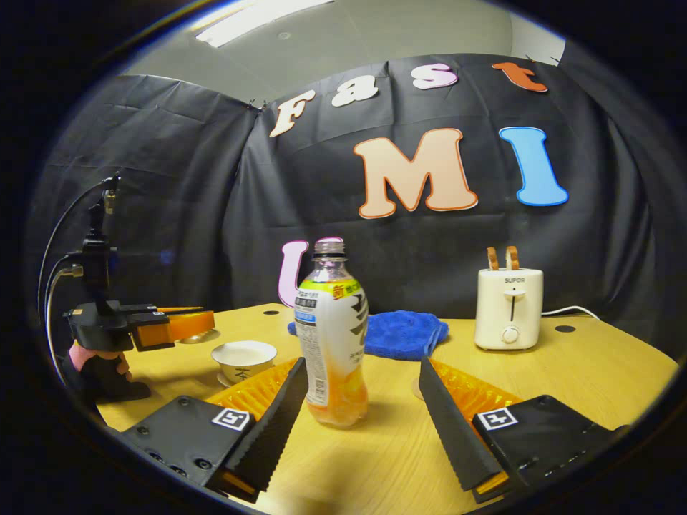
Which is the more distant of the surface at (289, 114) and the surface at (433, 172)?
the surface at (289, 114)

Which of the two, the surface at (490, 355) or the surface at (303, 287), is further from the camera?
the surface at (490, 355)

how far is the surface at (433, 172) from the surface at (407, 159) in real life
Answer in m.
roughly 0.100 metres

